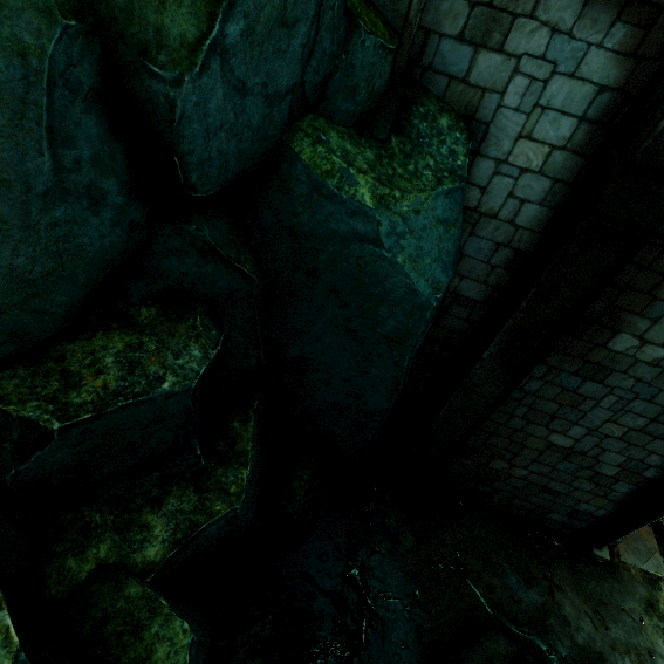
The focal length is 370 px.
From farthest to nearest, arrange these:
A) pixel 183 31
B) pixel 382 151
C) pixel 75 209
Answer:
pixel 382 151
pixel 75 209
pixel 183 31

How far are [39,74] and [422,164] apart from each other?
3387 mm

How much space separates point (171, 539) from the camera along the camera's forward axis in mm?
3072

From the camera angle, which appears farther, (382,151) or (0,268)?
(382,151)

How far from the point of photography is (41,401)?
2.43m

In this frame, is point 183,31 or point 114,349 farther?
point 114,349

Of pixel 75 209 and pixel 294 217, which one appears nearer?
pixel 75 209

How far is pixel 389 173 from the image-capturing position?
3850 millimetres

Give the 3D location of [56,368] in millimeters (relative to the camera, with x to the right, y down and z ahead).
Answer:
(-1886, 243, 2564)

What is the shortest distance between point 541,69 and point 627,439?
6308mm

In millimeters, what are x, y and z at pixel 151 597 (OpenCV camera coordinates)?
(-1327, 1945, 2814)

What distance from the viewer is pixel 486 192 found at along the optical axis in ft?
16.0

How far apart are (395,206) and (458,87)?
190cm

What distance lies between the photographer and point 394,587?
24.3ft

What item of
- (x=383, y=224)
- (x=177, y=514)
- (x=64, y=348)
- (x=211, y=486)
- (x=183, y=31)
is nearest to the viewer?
(x=183, y=31)

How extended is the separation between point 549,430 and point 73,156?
8025 millimetres

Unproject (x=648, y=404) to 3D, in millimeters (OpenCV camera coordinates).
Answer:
(5214, 1183, 6263)

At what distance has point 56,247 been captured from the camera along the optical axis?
89.0 inches

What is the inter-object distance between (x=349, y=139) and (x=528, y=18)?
2.24 metres

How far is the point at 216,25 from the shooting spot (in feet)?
6.60

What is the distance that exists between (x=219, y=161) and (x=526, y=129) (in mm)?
3721

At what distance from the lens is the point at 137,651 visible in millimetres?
2611

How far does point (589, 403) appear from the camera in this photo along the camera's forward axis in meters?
6.53
